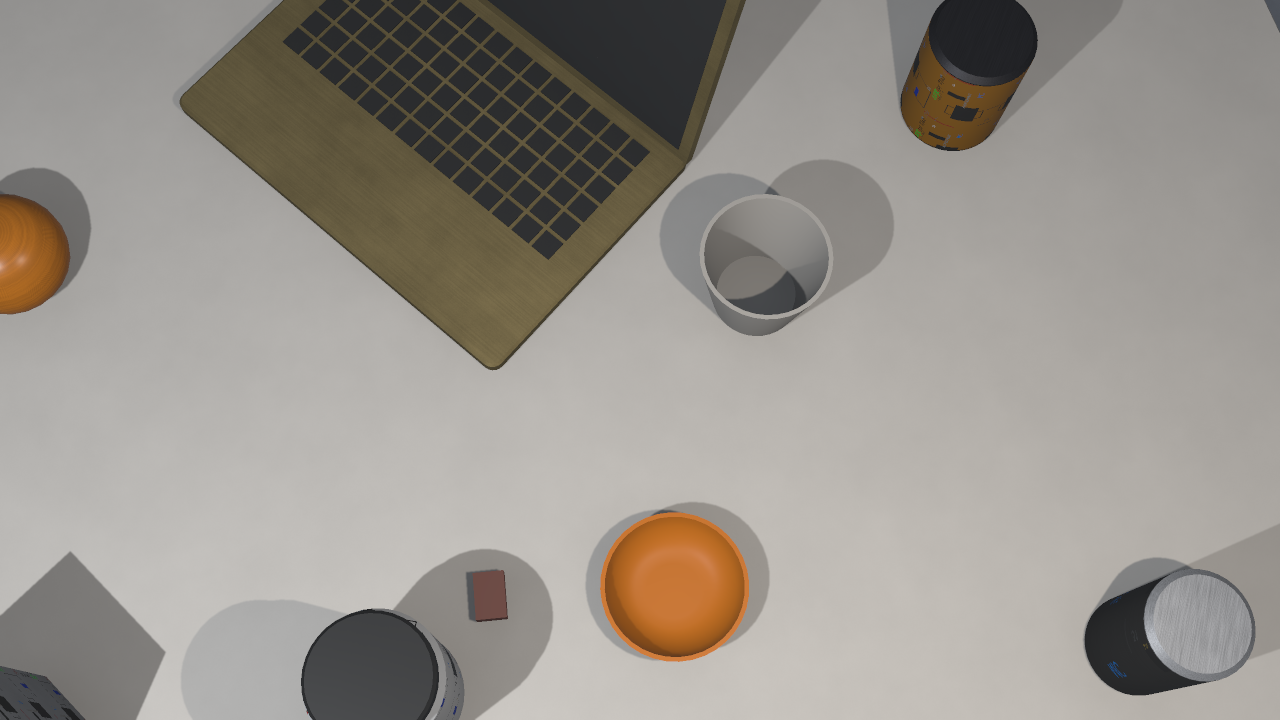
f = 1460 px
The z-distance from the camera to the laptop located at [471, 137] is 1061mm.
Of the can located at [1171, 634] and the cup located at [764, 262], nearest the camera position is the can.
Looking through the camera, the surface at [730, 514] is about 997mm away.
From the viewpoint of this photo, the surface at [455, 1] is 1095mm away.
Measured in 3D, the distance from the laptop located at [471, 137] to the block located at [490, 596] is 333mm.
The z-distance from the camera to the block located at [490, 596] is 966mm.
